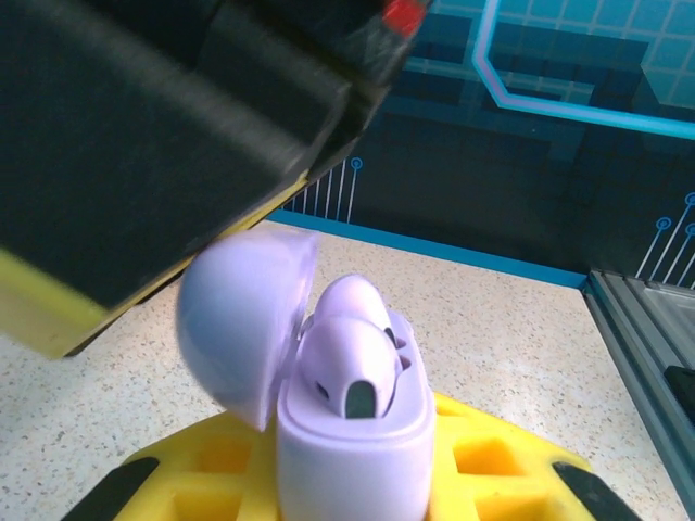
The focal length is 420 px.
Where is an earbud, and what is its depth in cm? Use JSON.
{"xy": [349, 360], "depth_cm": 5.6}
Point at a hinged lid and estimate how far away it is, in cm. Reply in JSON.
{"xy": [247, 287], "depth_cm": 5.6}
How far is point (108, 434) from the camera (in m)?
0.284
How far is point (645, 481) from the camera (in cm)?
30.4
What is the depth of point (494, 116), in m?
0.560
